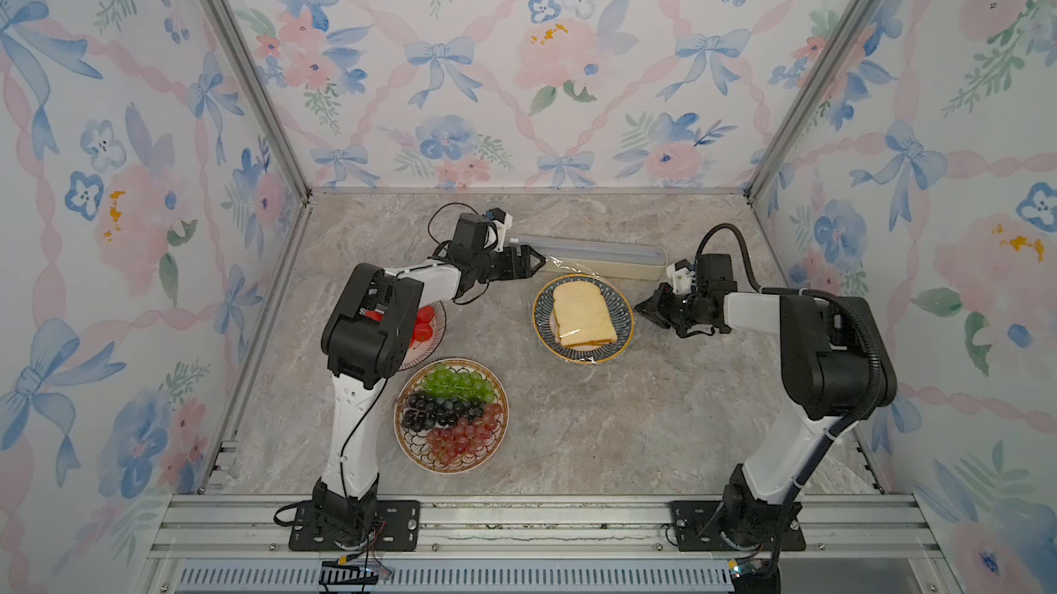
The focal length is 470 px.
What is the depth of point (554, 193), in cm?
124.7
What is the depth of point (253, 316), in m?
1.05
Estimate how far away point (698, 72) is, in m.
1.02
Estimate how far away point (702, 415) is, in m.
0.88
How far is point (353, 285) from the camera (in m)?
0.60
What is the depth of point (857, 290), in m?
0.91
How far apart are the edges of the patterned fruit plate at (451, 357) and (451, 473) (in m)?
0.20
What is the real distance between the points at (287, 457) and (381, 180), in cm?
69.0
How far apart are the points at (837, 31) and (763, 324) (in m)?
0.66
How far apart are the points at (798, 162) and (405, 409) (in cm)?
102.7
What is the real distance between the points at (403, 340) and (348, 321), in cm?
7.3
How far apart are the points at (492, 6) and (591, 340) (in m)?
0.68
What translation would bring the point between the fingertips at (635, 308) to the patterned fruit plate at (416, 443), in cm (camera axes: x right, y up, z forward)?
-43.6, -21.0, -18.5
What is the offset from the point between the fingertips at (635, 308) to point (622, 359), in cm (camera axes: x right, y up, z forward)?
-4.6, -9.2, -6.9
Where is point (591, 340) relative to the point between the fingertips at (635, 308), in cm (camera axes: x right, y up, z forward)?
-11.1, -5.0, -8.5
